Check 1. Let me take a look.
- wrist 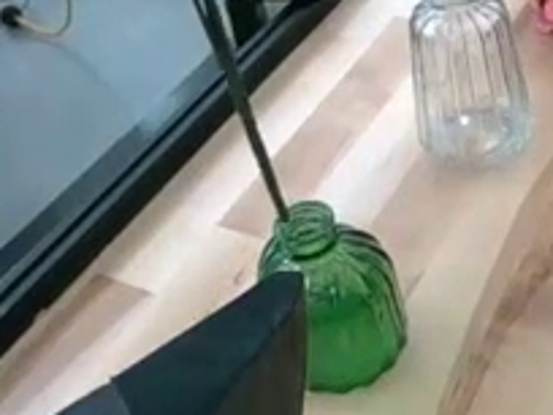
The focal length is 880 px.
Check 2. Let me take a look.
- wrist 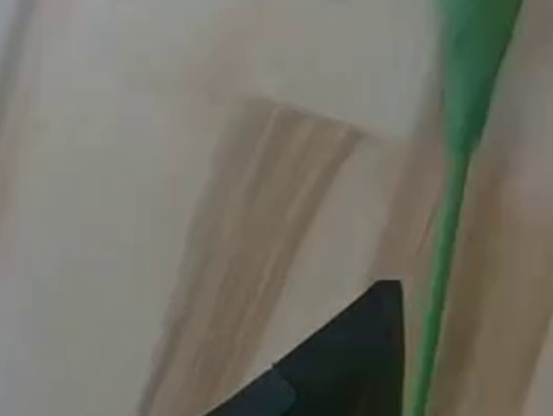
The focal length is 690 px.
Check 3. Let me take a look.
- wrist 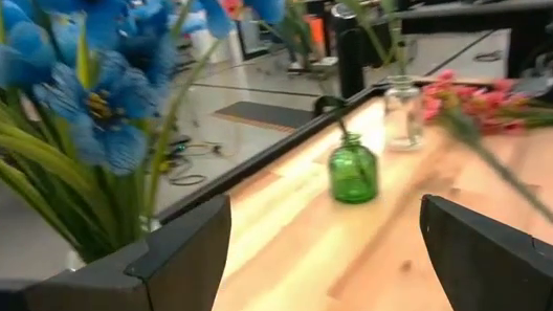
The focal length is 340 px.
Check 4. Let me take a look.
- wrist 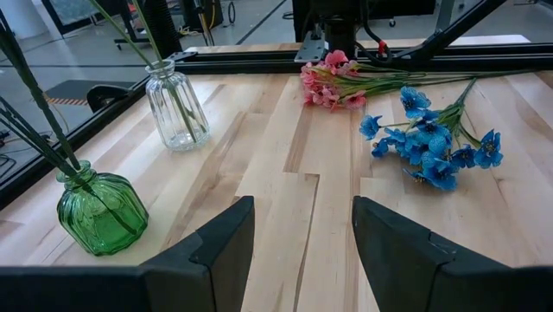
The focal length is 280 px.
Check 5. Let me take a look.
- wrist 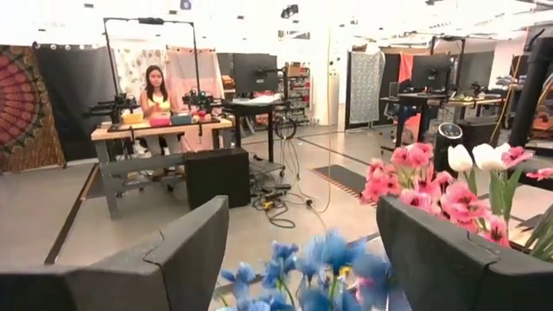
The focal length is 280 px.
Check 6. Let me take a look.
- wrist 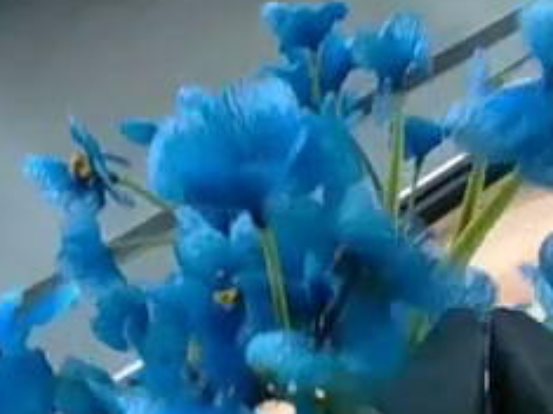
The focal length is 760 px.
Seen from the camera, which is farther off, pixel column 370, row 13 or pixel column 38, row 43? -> Pixel column 38, row 43
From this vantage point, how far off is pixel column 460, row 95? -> Approximately 187.6 centimetres
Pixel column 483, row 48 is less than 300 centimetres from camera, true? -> Yes
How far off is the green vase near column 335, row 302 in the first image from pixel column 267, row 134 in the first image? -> Approximately 20.4 centimetres
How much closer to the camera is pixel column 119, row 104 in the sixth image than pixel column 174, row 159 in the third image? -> 53.8 centimetres
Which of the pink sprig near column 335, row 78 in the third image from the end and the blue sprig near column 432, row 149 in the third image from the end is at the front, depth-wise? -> The blue sprig
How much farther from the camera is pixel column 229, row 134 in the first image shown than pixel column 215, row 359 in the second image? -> 40.4 centimetres
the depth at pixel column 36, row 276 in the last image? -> Approximately 193.1 centimetres
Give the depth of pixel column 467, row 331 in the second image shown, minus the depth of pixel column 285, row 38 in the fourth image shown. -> -321.6 centimetres
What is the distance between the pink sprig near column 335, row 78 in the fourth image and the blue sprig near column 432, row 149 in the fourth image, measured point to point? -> Approximately 19.8 centimetres
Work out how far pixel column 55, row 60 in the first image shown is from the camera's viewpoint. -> Approximately 247.1 centimetres
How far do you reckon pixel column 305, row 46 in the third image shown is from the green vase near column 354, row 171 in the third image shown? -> Approximately 16.6 centimetres
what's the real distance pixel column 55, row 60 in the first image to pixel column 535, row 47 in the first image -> Approximately 207.9 centimetres
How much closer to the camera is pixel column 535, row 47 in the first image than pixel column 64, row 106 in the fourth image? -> 198.9 centimetres
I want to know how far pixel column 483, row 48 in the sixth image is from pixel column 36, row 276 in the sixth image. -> Approximately 124.7 centimetres
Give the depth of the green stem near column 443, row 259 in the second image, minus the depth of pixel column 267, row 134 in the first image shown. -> -41.0 centimetres
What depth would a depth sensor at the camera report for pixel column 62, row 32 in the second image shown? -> Approximately 17.9 centimetres
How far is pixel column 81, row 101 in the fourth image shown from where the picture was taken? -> Approximately 259.6 centimetres
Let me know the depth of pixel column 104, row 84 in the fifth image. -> Approximately 414.8 centimetres
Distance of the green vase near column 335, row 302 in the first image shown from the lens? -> Approximately 38.3 centimetres
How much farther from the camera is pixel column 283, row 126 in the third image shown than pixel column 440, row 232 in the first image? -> 263.5 centimetres
